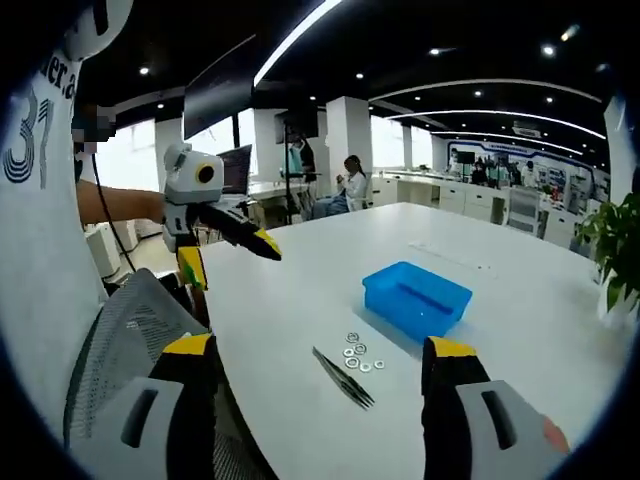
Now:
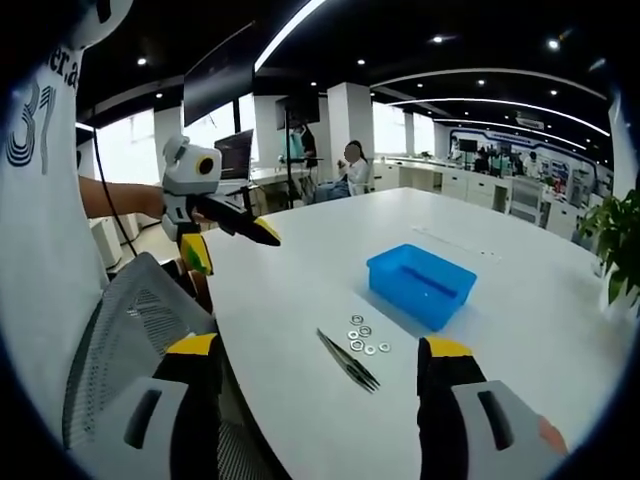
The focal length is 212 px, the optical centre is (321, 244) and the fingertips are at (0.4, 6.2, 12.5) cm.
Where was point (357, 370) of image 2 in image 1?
[352, 387]
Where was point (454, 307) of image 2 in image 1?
[450, 324]
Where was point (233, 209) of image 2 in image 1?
[235, 219]
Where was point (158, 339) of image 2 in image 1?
[156, 350]
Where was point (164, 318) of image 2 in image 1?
[162, 330]
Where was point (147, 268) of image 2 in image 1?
[145, 283]
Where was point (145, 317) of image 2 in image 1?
[143, 328]
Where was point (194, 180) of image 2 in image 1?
[194, 189]
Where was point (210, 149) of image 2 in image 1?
[210, 156]
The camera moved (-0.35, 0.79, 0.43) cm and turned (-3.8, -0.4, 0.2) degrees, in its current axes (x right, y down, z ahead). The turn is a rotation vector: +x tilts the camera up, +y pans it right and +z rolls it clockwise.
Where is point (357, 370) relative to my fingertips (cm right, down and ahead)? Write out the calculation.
In image 1: (352, 387)
Lens distortion: too large to triangulate
Depth by eye ≈ 22.0 cm
Right of the camera ≈ 4.4 cm
Down from the camera ≈ 15.2 cm
Offset = (right, down, depth) − fingertips = (4.4, 15.2, 22.0) − (0.4, 6.2, 12.5) = (4.0, 9.0, 9.5) cm
Would the fingertips close on that exact spot? no
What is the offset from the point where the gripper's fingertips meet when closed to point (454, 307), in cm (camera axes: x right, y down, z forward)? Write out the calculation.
In image 1: (450, 324)
Lens distortion: too large to triangulate
Depth by eye ≈ 23.6 cm
Right of the camera ≈ 18.0 cm
Down from the camera ≈ 8.5 cm
Offset = (right, down, depth) − fingertips = (18.0, 8.5, 23.6) − (0.4, 6.2, 12.5) = (17.6, 2.3, 11.1) cm
Would the fingertips close on that exact spot? no
